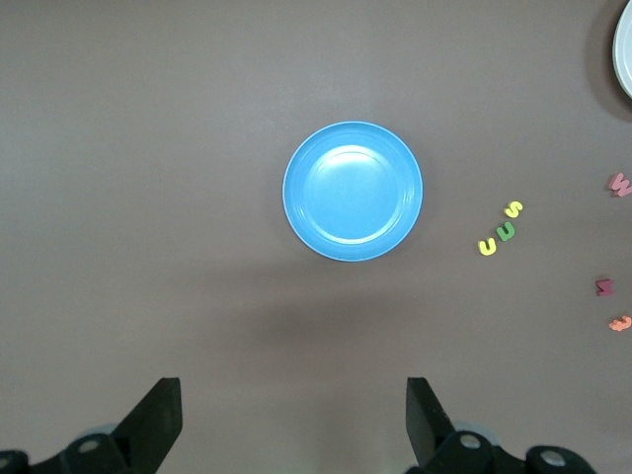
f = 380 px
**how far r the fingers from the blue plate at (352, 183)
Give it in cm. Digits only.**
42

